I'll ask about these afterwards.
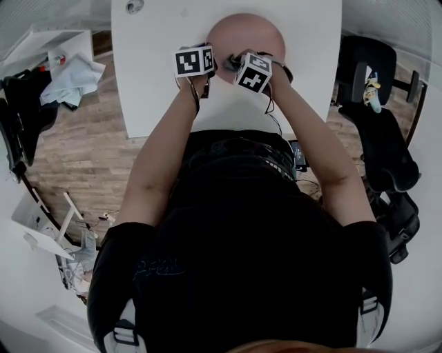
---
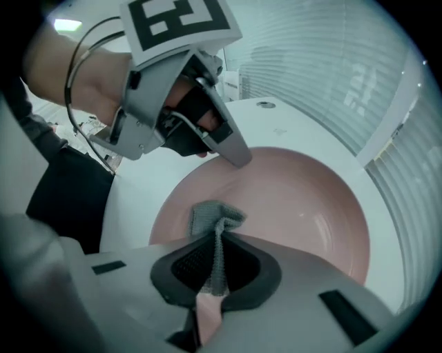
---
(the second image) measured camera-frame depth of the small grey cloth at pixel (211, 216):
11 cm
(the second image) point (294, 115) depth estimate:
24 cm
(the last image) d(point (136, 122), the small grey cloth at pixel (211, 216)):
11 cm
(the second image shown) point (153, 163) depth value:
21 cm
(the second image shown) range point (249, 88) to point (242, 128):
53 cm
